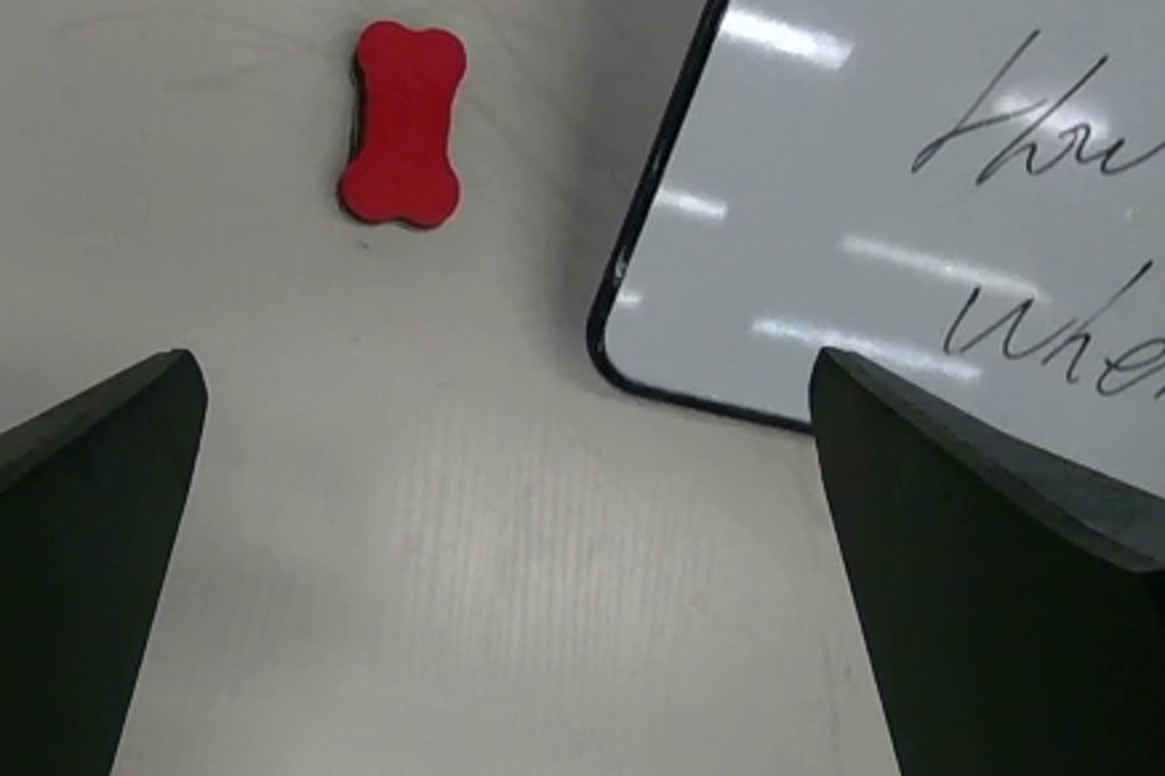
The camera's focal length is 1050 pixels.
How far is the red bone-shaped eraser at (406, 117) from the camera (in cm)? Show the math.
Actual span ≈ 7.2 cm
Opposite edges: (395, 223), (416, 27)
Span in the image = sqrt((416 - 395)^2 + (223 - 27)^2) = 197 px
Distance = focal length * actual span / span in the image = 1050 * 7.2 / 197 = 38.4 cm
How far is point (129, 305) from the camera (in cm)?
34.4
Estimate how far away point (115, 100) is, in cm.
35.6
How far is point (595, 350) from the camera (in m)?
0.361
